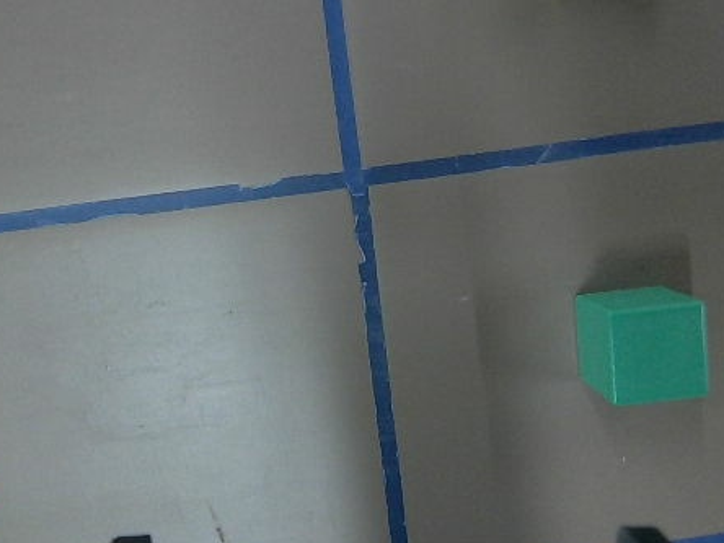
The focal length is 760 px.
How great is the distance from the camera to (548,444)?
44.1cm

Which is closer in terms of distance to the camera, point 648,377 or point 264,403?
point 648,377

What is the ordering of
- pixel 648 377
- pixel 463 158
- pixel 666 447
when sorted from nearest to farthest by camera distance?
pixel 648 377 → pixel 463 158 → pixel 666 447

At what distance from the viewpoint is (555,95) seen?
41.4 cm

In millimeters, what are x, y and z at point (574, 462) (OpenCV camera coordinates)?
(123, 110, 444)

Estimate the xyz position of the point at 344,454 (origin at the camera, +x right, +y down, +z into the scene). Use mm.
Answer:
(-10, 105, 434)

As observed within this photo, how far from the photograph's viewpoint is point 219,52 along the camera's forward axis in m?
0.398

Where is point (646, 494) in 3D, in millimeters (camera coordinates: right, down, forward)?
(166, 130, 450)

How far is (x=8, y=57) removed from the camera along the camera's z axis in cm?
39.1

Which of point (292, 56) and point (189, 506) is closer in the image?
point (292, 56)

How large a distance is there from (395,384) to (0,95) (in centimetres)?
26.6

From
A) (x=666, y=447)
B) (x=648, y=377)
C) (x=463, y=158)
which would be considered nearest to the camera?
(x=648, y=377)

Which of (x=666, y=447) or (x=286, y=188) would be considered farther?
(x=666, y=447)

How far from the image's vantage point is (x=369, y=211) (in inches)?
16.35

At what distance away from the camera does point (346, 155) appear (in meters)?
0.410

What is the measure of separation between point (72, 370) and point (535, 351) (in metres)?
0.261

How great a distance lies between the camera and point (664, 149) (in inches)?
16.61

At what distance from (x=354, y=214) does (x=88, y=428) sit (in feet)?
0.633

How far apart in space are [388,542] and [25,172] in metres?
0.293

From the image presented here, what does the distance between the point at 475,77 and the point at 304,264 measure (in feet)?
0.448

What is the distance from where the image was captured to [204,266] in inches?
16.26

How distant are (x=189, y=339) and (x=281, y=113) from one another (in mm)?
135

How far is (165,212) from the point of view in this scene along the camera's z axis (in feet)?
1.337
